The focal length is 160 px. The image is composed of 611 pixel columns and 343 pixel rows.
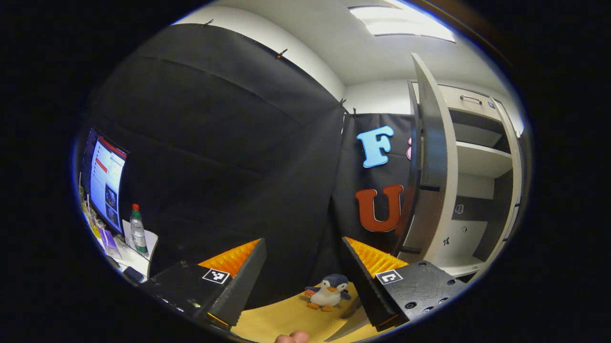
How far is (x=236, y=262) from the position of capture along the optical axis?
0.089 meters

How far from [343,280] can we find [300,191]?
593 millimetres

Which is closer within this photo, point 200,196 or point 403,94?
point 200,196

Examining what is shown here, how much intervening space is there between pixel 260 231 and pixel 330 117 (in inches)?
40.76

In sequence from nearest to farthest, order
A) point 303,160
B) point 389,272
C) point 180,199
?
point 389,272 < point 180,199 < point 303,160

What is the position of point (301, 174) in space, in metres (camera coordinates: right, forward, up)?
(-0.020, 0.882, -0.006)

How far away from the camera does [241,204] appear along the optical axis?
2.164 ft

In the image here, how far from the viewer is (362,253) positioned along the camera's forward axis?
0.345ft

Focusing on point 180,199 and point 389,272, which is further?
point 180,199

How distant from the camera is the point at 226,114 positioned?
0.521m

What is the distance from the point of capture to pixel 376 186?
94.7cm

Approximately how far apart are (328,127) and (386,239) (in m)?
1.000

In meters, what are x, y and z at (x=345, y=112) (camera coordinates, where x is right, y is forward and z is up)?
(0.390, 1.323, 0.673)

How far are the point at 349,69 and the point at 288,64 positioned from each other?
5.839 ft

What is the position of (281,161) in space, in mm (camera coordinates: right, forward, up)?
(-122, 800, 75)

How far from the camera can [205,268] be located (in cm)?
6.4

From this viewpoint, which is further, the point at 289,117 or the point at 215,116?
the point at 289,117

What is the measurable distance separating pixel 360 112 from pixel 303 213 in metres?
1.132

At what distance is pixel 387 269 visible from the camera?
7.5 cm

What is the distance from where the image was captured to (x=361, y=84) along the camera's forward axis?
2042 mm

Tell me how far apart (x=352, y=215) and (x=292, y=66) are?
114.7cm

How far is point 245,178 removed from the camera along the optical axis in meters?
0.663

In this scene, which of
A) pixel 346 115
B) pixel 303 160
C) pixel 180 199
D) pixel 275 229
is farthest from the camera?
pixel 346 115
